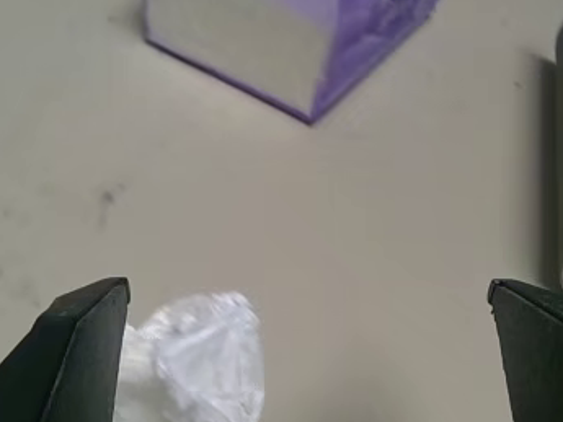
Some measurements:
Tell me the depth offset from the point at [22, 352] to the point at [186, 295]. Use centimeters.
12.6cm
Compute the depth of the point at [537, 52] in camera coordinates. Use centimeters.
34.0cm
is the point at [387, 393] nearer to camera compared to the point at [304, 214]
Yes
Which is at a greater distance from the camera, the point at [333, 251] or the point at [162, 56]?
The point at [162, 56]
